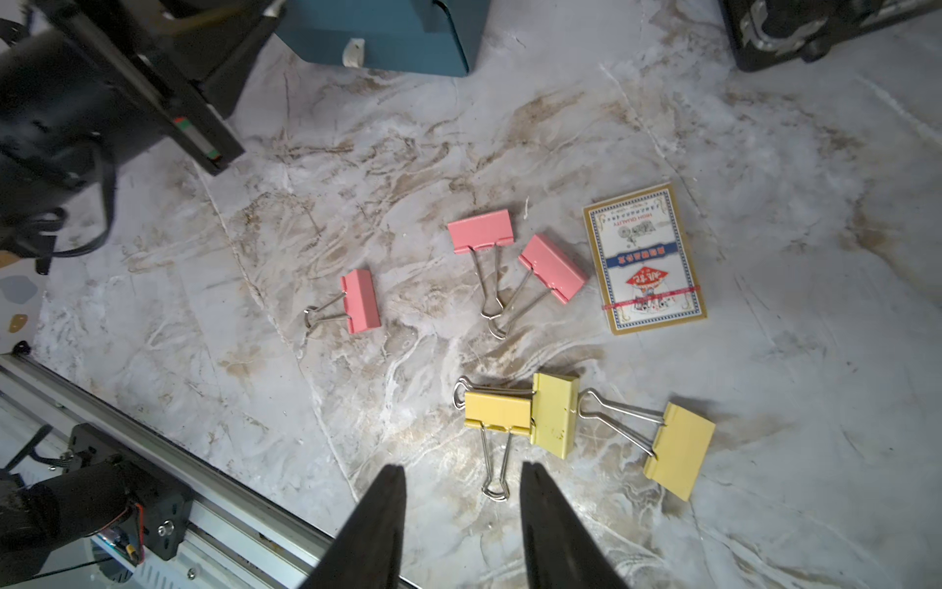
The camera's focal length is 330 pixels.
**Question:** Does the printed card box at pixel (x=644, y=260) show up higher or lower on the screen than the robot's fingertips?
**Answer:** higher

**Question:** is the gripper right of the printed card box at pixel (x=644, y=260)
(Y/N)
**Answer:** N

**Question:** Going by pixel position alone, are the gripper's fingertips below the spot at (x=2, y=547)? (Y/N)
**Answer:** N

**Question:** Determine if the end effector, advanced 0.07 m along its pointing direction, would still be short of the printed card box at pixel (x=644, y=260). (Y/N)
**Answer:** Y

